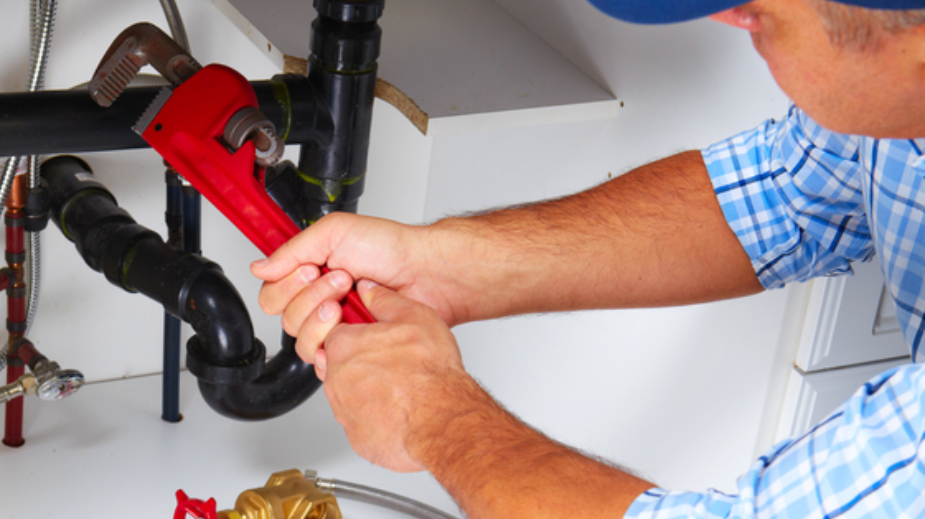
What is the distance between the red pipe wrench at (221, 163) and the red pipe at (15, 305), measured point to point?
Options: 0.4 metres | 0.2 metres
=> 0.4 metres
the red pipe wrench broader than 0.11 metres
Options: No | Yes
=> No
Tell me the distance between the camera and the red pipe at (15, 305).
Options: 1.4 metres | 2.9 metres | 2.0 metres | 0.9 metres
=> 2.0 metres
